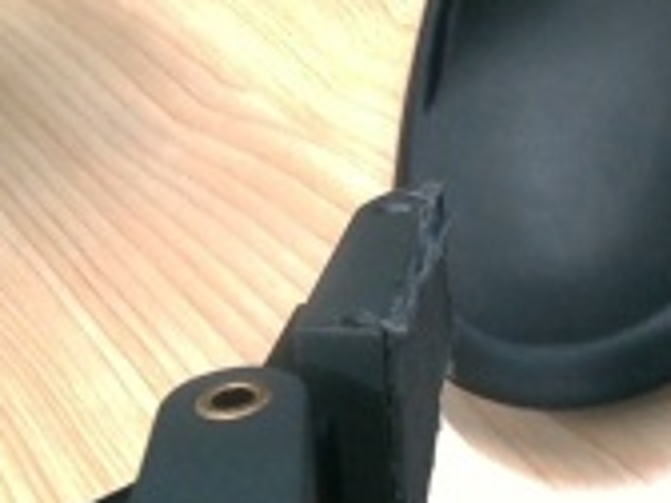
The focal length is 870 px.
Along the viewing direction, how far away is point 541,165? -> I'd say 183 millimetres.
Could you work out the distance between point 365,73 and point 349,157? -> Somewhere around 35 millimetres.
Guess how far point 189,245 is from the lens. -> 251 millimetres or so.
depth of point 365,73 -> About 270 millimetres from the camera.
